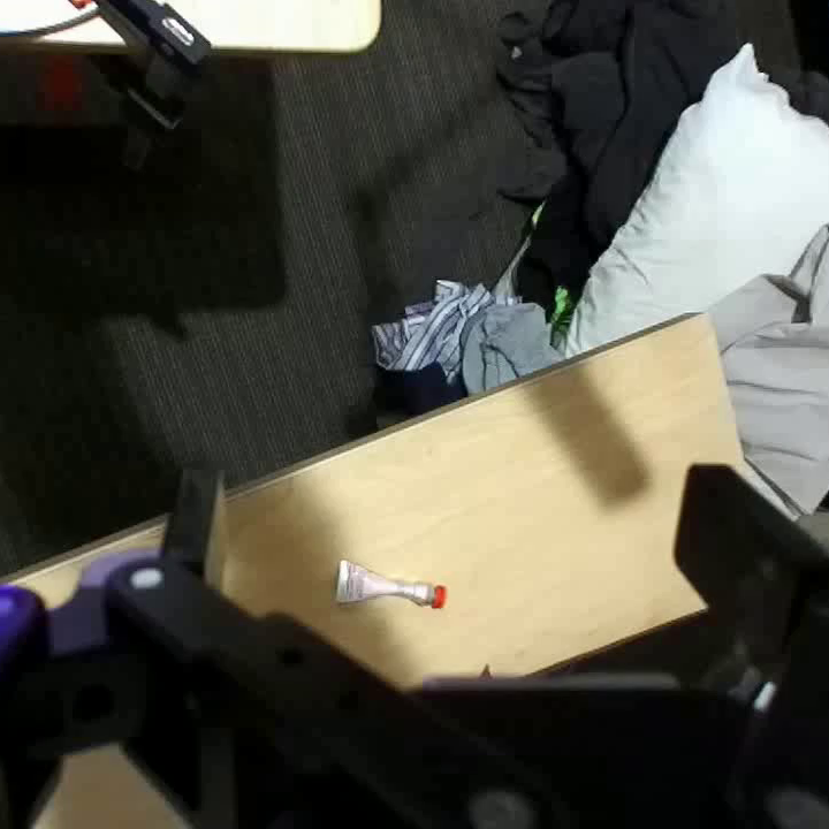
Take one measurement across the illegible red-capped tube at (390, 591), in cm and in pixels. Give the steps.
Actual size ≈ 8.3 cm
Edge pixels: (337, 581), (446, 602)
Size in the image = √((446 − 337)² + (602 − 581)²) = 111 px
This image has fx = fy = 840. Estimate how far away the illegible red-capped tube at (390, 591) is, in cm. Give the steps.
Distance from the camera = focal length × actual size ÷ size in the image = 840 × 8.3 ÷ 111 = 62.8 cm
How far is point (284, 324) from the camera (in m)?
1.432
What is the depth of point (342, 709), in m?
0.084
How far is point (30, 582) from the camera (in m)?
0.543
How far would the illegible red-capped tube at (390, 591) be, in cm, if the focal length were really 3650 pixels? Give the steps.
Distance from the camera = focal length × actual size ÷ size in the image = 3650 × 8.3 ÷ 111 = 272.9 cm
